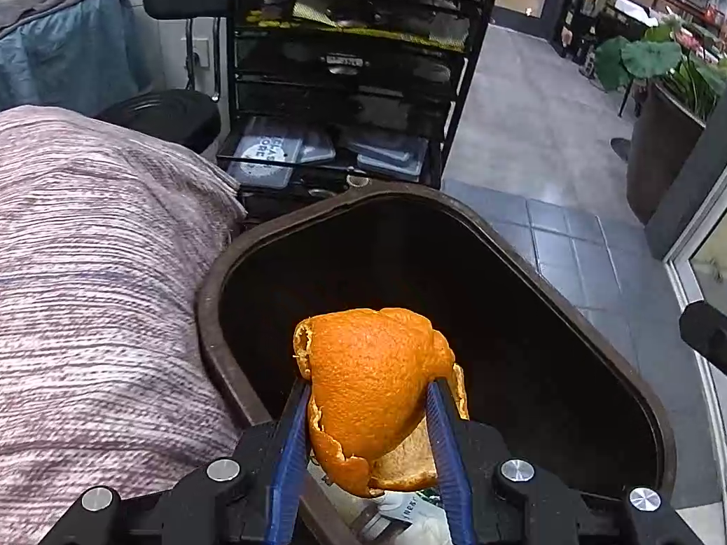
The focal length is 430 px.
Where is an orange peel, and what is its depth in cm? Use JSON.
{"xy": [372, 387], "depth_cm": 10.6}
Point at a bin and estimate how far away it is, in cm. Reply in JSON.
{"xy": [618, 373], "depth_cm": 24.6}
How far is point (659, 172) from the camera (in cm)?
148.4
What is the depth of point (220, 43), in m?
0.834
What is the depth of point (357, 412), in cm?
10.4
